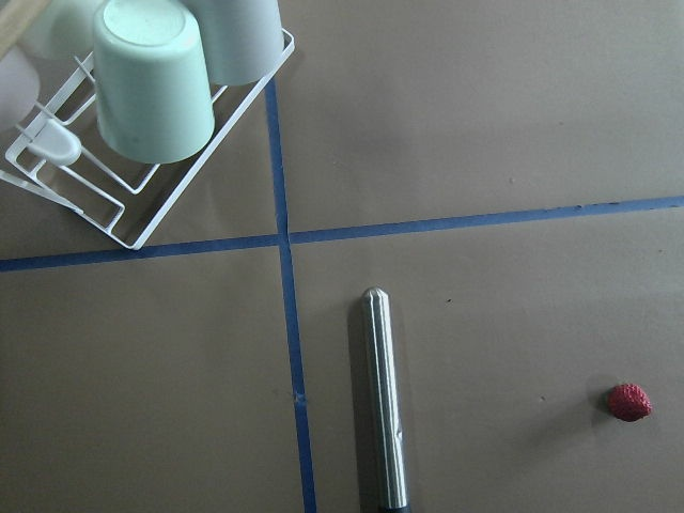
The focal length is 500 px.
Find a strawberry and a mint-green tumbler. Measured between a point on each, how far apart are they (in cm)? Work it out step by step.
Strawberry: at (627, 400), depth: about 40.2 cm
Mint-green tumbler: at (155, 114), depth: about 30.1 cm
Offset across the image: about 39.9 cm
Depth offset = 40.2 - 30.1 = 10.1 cm
Distance = sqrt(offset across the image^2 + depth offset^2) = sqrt(39.9^2 + 10.1^2) = 41.2 cm
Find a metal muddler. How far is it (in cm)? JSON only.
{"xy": [392, 488], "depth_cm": 39.1}
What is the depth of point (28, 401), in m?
0.396
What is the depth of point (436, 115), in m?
0.442
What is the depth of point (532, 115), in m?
0.448
